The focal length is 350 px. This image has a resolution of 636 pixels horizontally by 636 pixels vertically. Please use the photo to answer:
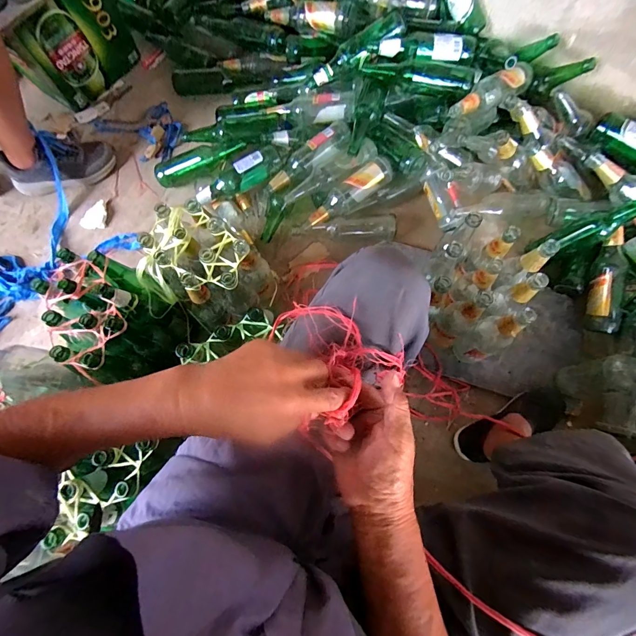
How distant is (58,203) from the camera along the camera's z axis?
96.2 cm

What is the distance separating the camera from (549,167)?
0.799m

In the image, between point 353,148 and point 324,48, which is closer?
point 353,148

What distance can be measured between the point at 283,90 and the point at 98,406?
0.961 metres

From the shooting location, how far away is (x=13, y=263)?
0.901 m

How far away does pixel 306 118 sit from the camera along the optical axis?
95.0 centimetres

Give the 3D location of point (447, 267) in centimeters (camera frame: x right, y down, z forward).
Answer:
(27.0, -10.6, 74.0)

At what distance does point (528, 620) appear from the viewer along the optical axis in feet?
1.060

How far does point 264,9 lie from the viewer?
955mm

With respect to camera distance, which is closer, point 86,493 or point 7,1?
point 86,493

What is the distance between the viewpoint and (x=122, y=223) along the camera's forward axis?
0.961 meters

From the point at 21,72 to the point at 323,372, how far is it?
1317 millimetres

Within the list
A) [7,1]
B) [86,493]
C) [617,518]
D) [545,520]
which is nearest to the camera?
[617,518]

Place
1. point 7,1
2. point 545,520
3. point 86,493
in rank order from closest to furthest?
point 545,520, point 86,493, point 7,1

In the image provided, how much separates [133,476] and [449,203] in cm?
86.0

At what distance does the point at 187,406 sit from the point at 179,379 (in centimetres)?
2.5

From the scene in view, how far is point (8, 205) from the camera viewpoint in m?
0.975

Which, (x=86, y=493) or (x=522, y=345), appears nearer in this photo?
(x=86, y=493)

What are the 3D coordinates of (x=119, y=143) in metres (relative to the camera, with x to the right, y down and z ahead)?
(-0.599, -0.526, 1.071)

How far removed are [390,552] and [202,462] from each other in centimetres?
23.4

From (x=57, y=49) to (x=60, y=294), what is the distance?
746 millimetres

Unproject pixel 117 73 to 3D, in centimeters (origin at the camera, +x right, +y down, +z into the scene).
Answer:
(-61.6, -75.0, 108.7)

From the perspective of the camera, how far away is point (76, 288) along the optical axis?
64.5 centimetres
